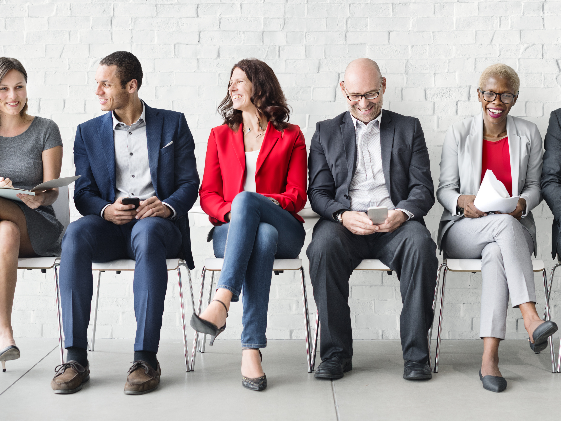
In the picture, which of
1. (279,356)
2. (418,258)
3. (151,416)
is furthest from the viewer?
(279,356)

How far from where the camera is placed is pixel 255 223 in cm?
238

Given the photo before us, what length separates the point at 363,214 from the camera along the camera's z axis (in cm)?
258

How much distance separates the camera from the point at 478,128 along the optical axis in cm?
282

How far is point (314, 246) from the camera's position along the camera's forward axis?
2537 mm

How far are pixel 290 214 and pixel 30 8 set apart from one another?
1.91 metres

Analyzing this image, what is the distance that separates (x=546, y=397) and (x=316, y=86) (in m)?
1.88

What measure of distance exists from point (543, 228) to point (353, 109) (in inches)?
51.3

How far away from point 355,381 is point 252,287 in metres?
0.56

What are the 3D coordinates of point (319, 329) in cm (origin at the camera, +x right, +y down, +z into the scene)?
(18, 56, 285)

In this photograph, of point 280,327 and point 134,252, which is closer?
point 134,252

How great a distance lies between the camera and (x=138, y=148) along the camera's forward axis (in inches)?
110

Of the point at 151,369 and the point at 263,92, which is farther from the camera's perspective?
the point at 263,92

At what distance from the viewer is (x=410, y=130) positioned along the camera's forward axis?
279cm

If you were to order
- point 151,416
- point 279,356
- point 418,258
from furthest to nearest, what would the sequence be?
1. point 279,356
2. point 418,258
3. point 151,416

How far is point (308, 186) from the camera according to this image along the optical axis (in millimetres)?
2872

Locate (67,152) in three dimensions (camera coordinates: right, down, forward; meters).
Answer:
(-1.15, -0.31, 3.32)

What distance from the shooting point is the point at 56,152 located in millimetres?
2866

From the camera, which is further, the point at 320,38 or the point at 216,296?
the point at 320,38

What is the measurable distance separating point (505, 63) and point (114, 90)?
6.65ft

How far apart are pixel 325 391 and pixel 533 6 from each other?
2322 millimetres

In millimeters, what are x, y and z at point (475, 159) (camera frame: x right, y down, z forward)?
(914, -237, 2786)

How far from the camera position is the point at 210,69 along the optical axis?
3264mm
